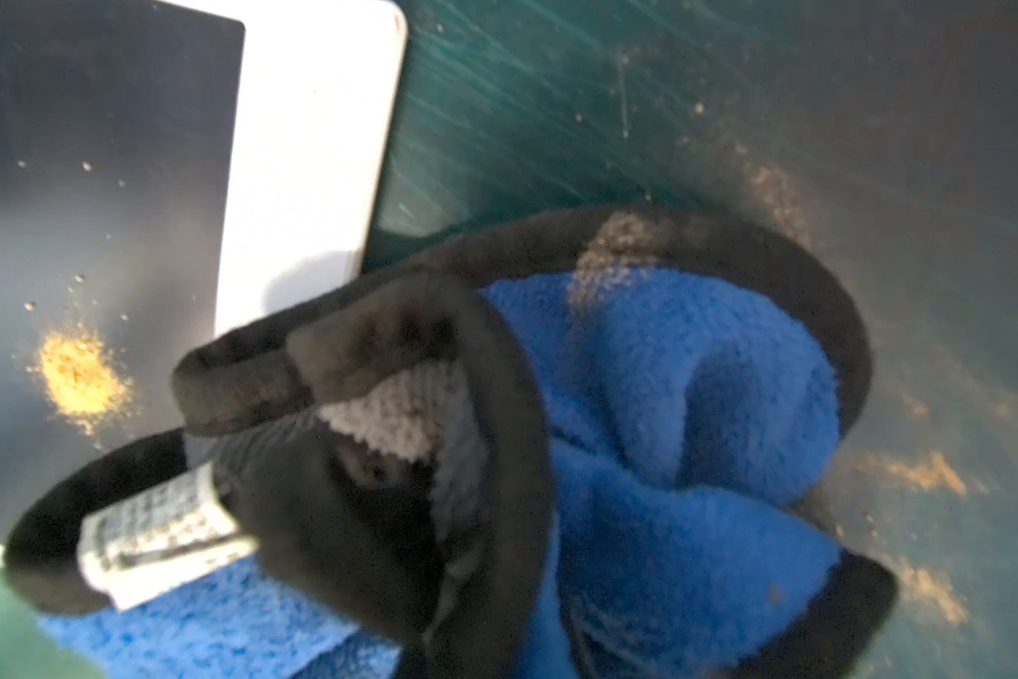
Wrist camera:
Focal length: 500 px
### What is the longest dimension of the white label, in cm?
2.5cm

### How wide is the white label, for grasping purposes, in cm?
1.6cm

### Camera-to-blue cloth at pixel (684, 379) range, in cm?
8.1cm

